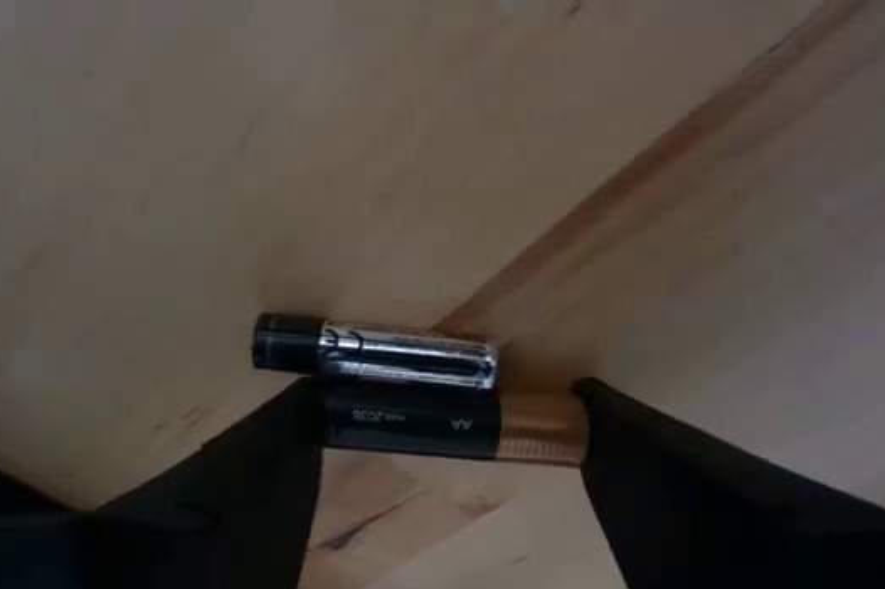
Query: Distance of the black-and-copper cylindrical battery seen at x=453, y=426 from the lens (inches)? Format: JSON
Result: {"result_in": 3.8}
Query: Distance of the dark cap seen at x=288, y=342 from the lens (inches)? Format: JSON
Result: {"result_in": 3.8}
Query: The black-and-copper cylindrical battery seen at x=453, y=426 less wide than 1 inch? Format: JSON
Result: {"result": true}
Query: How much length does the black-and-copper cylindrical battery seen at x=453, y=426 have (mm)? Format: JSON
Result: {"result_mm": 47}
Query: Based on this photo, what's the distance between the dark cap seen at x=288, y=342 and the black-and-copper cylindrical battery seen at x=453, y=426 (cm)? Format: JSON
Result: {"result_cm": 3.3}
